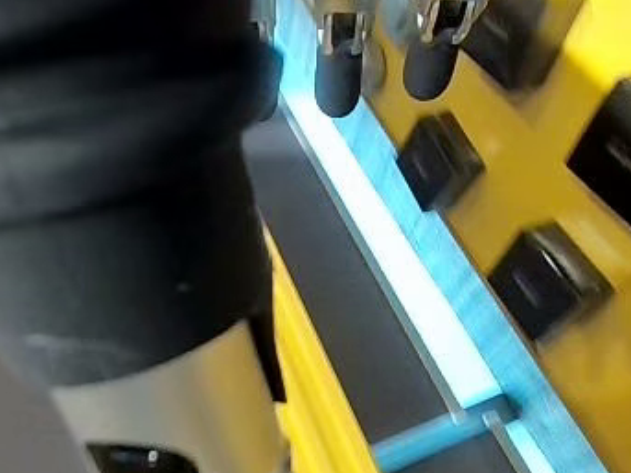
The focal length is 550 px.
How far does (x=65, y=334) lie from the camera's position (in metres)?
0.067

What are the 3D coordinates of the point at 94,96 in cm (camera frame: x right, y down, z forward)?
(-2.0, -1.3, 5.0)

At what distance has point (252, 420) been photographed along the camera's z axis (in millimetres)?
90

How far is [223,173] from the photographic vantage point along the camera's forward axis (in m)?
0.062

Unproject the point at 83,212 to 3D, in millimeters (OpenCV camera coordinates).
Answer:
(-24, -2, 56)

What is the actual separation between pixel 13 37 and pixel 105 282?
29 mm

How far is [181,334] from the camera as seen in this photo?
0.235 ft

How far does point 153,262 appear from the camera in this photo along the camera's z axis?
0.207 ft

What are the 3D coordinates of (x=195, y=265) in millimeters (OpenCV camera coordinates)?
(-14, 3, 65)

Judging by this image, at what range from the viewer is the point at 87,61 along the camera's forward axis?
0.048 m

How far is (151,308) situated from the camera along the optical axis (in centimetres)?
6.8

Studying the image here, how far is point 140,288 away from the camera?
0.065 m

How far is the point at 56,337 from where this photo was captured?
6.7 centimetres

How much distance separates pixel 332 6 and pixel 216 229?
0.118m
